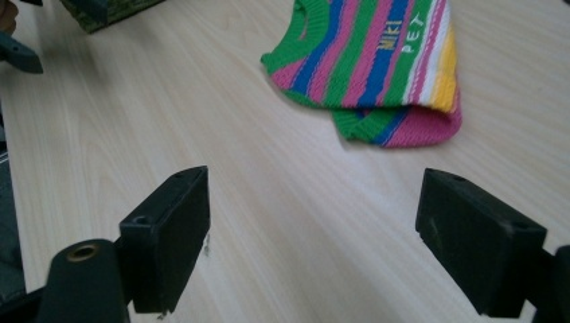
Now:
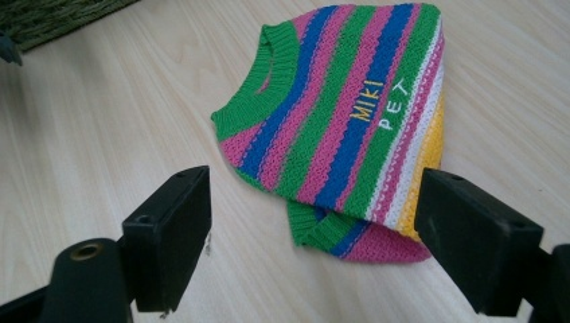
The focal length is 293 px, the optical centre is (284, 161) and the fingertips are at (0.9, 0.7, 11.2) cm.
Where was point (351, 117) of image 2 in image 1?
[378, 48]
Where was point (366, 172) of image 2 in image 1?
[397, 80]
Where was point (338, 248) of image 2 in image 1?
[380, 136]
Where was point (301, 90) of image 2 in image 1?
[334, 35]
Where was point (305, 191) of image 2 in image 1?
[348, 98]
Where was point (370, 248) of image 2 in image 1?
[407, 133]
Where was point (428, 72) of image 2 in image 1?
[438, 6]
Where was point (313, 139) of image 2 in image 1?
[350, 65]
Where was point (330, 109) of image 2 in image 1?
[360, 45]
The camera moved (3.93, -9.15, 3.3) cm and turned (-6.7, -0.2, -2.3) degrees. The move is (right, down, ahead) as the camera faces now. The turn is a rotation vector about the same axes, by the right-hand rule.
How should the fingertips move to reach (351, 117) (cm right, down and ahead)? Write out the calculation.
Same point in image 1: (378, 48)
Lens distortion: small
Without the rotation = (378, 48) rotated by (6.7, 0.2, 2.3) degrees = (390, 11)
Shift in y = 11 − 117 = -106 px
Pixels from centre = 11 − 161 = -150 px
Depth = (focal length × move down − pixels from centre × move ahead) ÷ shift = (293 × (-9.15) − (-150) × 3.3) ÷ (-106) = (-2680.95 − (-495)) ÷ (-106) = -2185.95 ÷ (-106) = 20.6 cm
Right of the camera = (x − centre x) × depth ÷ focal length = (351 − 284) × 20.6 ÷ 293 = 4.7 cm
Down from the camera = (y − centre y) × depth ÷ focal length = (117 − 161) × 20.6 ÷ 293 = -3.1 cm
Offset = (right, down, depth) − fingertips = (4.7, -3.1, 20.6) − (0.9, 0.7, 11.2) = (3.8, -3.8, 9.4) cm
If I closed now, would that point be between the fingertips? no
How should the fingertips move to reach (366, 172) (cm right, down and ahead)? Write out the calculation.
Same point in image 1: (397, 80)
Lens distortion: small
Without the rotation = (397, 80) rotated by (6.7, 0.2, 2.3) degrees = (407, 46)
Shift in y = 46 − 172 = -126 px
Pixels from centre = 46 − 161 = -115 px
Depth = (focal length × move down − pixels from centre × move ahead) ÷ shift = (293 × (-9.15) − (-115) × 3.3) ÷ (-126) = (-2680.95 − (-379.5)) ÷ (-126) = -2301.45 ÷ (-126) = 18.3 cm
Right of the camera = (x − centre x) × depth ÷ focal length = (366 − 284) × 18.3 ÷ 293 = 5.1 cm
Down from the camera = (y − centre y) × depth ÷ focal length = (172 − 161) × 18.3 ÷ 293 = 0.7 cm
Offset = (right, down, depth) − fingertips = (5.1, 0.7, 18.3) − (0.9, 0.7, 11.2) = (4.2, 0.0, 7.1) cm
If I closed now, would that point be between the fingertips? no
